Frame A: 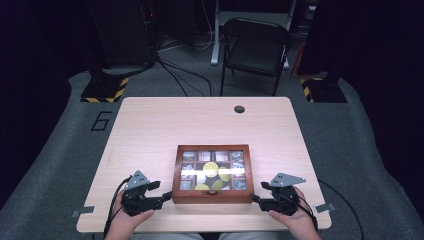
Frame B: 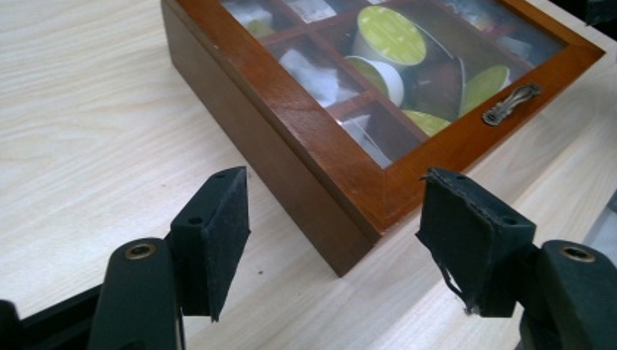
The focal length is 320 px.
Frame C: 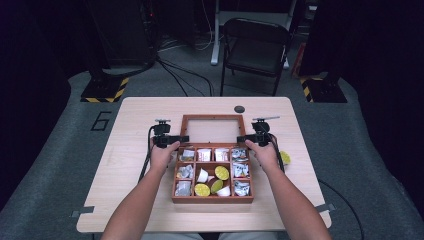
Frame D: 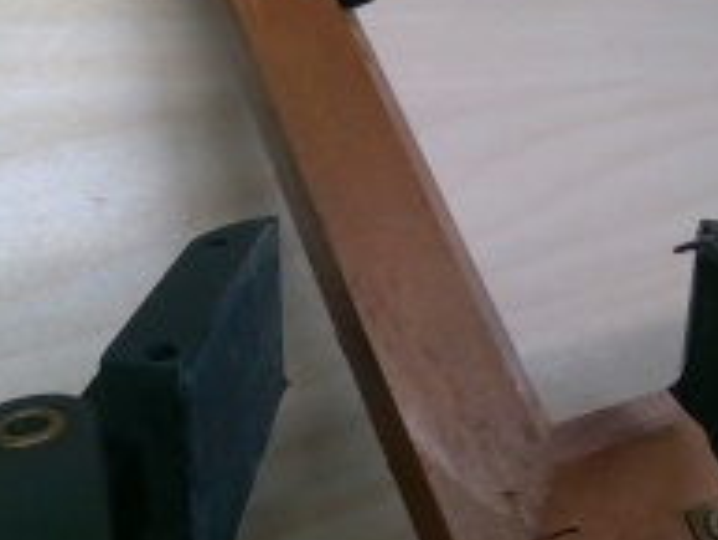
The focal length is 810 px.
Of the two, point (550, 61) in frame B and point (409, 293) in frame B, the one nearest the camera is point (409, 293) in frame B.
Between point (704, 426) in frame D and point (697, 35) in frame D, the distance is 159 mm.
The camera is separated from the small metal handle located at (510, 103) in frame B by 176 mm.
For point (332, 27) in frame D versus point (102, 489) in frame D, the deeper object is point (332, 27) in frame D.
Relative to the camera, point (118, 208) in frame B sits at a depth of 169 mm.
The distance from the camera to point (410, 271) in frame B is 181 mm.
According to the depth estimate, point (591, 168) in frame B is 261 mm from the camera.
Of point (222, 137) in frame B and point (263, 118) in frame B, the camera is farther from point (222, 137) in frame B.
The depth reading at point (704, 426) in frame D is 93 mm.
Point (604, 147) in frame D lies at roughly 186 mm from the camera.
